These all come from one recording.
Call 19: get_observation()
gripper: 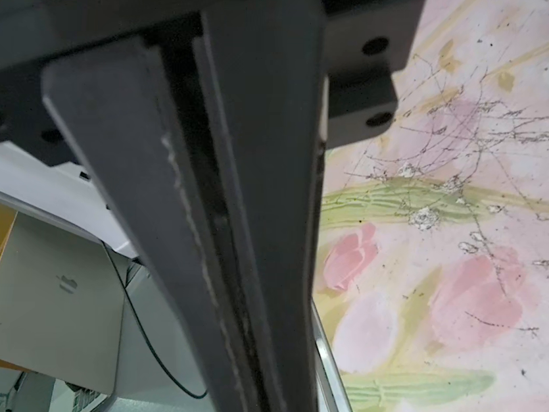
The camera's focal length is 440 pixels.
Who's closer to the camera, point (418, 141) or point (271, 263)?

Point (271, 263).

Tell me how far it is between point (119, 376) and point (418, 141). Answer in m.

About 0.580 m.

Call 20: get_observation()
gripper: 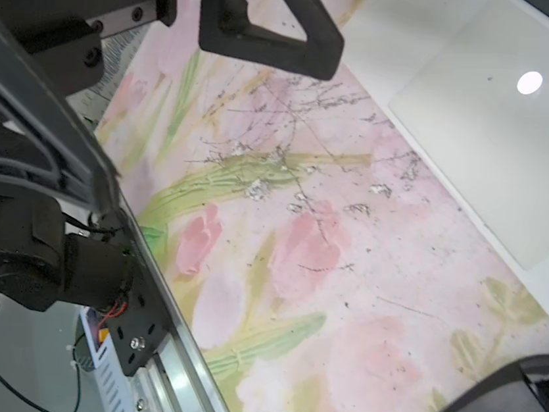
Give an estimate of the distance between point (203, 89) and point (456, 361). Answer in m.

About 0.359 m.

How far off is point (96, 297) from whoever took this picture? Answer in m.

About 0.431 m.

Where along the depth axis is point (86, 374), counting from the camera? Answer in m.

About 0.464 m.

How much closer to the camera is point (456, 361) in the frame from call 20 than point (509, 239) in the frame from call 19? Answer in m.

0.058 m.

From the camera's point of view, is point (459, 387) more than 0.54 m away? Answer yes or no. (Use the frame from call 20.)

No.

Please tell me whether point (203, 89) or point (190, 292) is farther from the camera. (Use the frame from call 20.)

Point (203, 89).

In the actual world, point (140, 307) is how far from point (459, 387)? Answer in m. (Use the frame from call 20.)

About 0.301 m.

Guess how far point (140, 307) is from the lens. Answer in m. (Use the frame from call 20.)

About 0.421 m.

